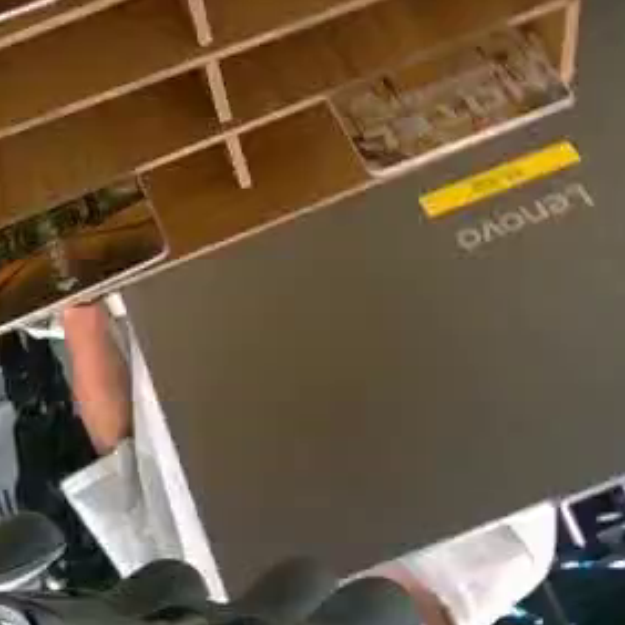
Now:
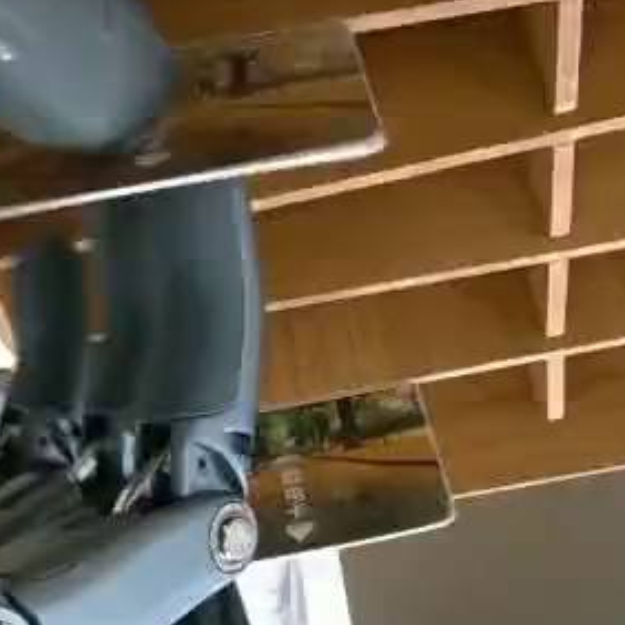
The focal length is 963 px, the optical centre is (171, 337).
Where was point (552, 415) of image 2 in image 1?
[243, 184]
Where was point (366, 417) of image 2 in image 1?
[105, 203]
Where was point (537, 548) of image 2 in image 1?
[294, 320]
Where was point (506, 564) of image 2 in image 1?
[272, 337]
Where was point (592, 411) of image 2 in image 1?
[270, 175]
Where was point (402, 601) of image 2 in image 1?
[197, 383]
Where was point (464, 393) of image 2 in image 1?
[183, 182]
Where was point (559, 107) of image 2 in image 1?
out of view
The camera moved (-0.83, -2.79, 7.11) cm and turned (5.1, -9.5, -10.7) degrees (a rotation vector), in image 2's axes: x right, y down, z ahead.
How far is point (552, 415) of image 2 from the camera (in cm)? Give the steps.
In image 1: (243, 184)
Lens distortion: small
Corrected for the turn = (243, 184) rotated by (-5.1, 9.5, 10.7) degrees = (425, 299)
Shift in x = 425 − 552 = -127 px
Pixels from centre = 425 − 171 = 254 px
Depth = (focal length × move right − pixels from centre × move ahead) ÷ shift = (963 × (-0.83) − 254 × 7.11) ÷ (-127) = (-799.29 − 1805.94) ÷ (-127) = -2605.23 ÷ (-127) = 20.5 cm
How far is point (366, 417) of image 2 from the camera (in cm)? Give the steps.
In image 1: (105, 203)
Lens distortion: small
Corrected for the turn = (105, 203) rotated by (-5.1, 9.5, 10.7) degrees = (282, 294)
Shift in y = 294 − 417 = -123 px
Pixels from centre = 294 − 337 = -43 px
Depth = (focal length × move down − pixels from centre × move ahead) ÷ shift = (963 × (-2.79) − (-43) × 7.11) ÷ (-123) = (-2686.77 − (-305.73)) ÷ (-123) = -2381.04 ÷ (-123) = 19.4 cm
